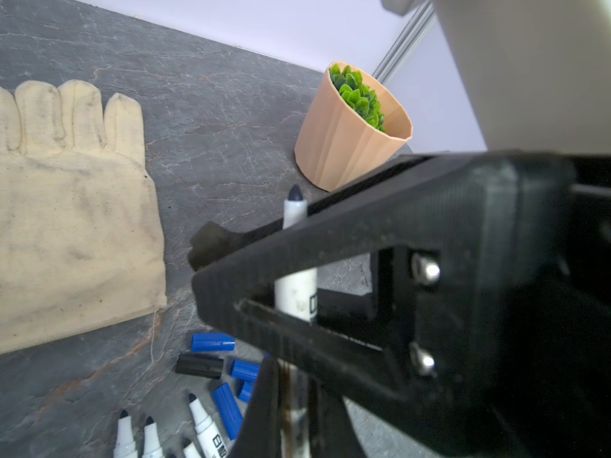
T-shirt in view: No
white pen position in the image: (295,289)
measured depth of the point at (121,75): 30.7 centimeters
